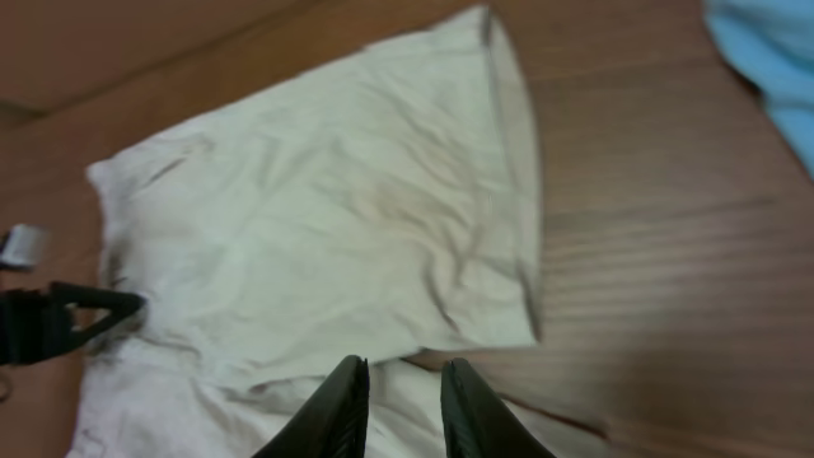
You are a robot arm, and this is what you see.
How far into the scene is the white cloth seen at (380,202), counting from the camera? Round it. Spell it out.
Thirty-four centimetres
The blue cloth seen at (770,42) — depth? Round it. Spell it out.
Twenty-two centimetres
